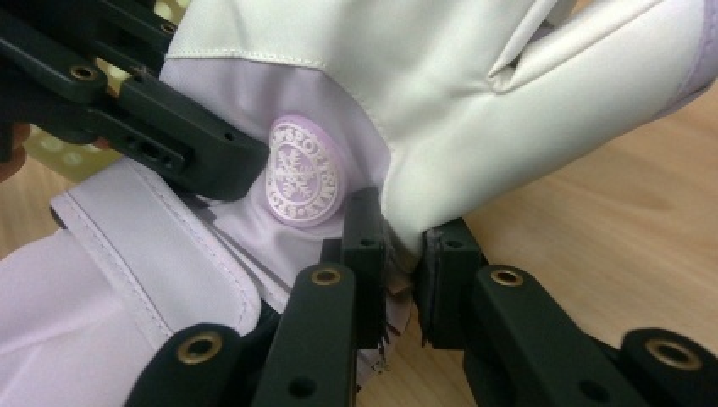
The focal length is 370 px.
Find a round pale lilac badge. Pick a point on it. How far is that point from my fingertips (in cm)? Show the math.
Where the fingertips would meet: at (387, 231), depth ≈ 11.2 cm
Round pale lilac badge: at (305, 175), depth ≈ 9.8 cm
Forward = object depth − fingertip depth = 9.8 − 11.2 = -1.4 cm
Right of the fingertips ≈ -2.3 cm
Down from the fingertips ≈ -1.6 cm
Distance = √(forward² + right² + down²) = √((-1.4)² + (-2.3)² + (-1.6)²) = 3.1 cm
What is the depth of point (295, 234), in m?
0.11
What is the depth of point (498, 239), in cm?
17.5
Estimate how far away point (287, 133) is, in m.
0.09
